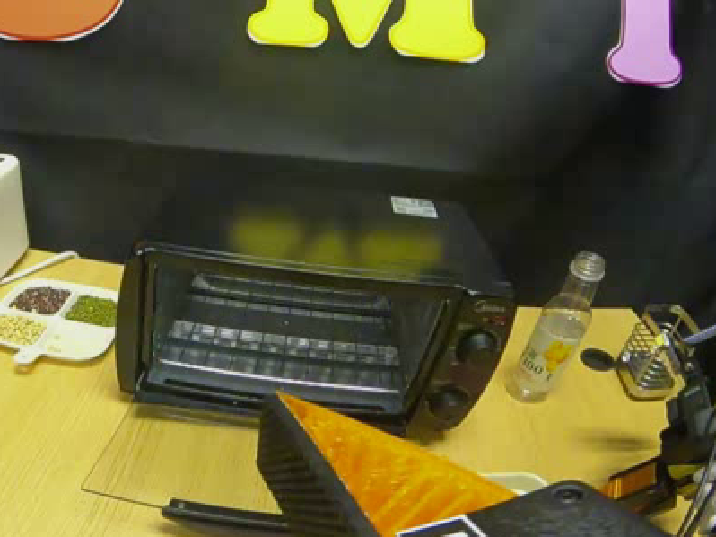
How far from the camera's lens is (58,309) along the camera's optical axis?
1.911 feet

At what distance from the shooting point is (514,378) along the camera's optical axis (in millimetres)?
621

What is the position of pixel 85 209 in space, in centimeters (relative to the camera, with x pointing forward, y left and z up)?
(76.2, 39.5, 9.4)

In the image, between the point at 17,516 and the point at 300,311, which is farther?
the point at 300,311

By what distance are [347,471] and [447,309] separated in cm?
36.2

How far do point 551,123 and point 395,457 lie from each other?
781 millimetres

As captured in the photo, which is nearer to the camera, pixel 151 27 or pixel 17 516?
pixel 17 516

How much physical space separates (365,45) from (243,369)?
1.632 ft

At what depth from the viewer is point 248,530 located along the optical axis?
1.283ft

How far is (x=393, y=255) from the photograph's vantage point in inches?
19.16

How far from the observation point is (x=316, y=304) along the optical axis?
640 millimetres

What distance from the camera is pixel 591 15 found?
28.97 inches

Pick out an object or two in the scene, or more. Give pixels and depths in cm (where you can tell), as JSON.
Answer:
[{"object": "small bottle", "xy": [551, 352], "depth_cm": 58.3}, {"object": "wire holder", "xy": [664, 347]}, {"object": "black electric oven", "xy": [313, 329], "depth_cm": 60.4}, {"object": "handle", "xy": [221, 518], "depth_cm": 38.6}]

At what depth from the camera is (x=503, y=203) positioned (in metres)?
0.849

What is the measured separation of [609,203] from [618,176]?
49mm

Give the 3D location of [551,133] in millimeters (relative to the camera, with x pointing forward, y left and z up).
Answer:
(808, -302, 203)

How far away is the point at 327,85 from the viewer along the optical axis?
2.434 ft

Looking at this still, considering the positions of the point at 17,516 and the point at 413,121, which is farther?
the point at 413,121
